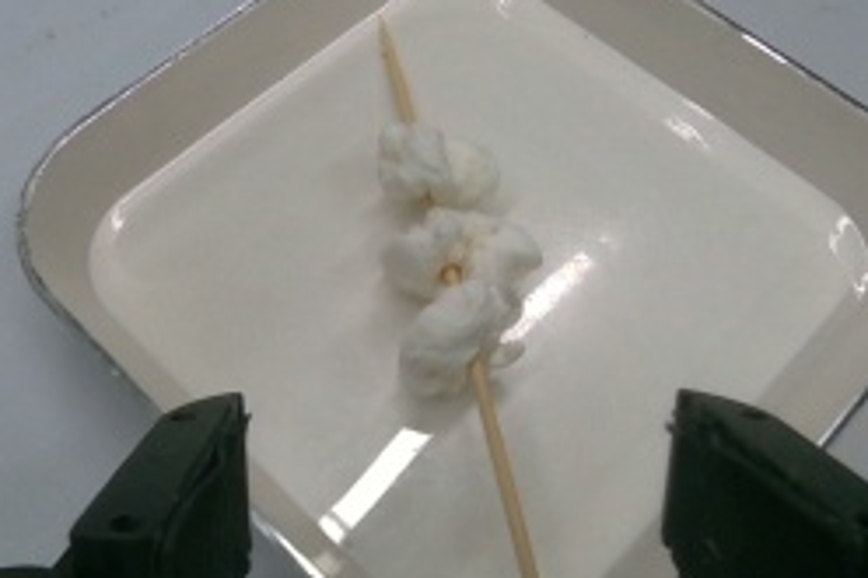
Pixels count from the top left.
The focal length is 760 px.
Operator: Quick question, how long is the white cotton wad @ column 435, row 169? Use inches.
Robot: Roughly 1.0 inches
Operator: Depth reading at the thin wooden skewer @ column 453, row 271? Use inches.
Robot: Roughly 6.0 inches
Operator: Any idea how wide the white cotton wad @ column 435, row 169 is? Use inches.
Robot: Roughly 0.6 inches
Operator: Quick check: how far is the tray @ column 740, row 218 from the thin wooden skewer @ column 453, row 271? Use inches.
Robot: Roughly 2.7 inches
